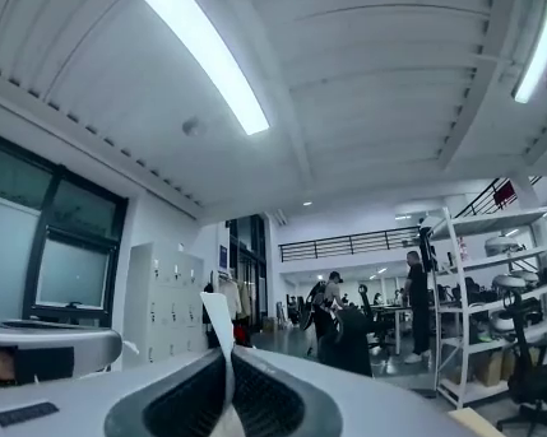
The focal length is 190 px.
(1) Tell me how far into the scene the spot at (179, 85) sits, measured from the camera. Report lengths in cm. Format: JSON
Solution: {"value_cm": 132.6}
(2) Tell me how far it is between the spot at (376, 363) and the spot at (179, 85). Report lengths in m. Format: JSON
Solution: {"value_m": 3.860}
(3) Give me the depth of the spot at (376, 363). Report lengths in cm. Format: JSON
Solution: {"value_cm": 216.7}
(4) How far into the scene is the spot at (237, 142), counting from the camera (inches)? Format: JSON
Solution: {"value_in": 78.6}
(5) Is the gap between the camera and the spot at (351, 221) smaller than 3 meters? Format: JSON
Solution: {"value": false}
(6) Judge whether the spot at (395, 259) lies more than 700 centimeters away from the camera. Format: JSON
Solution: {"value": false}
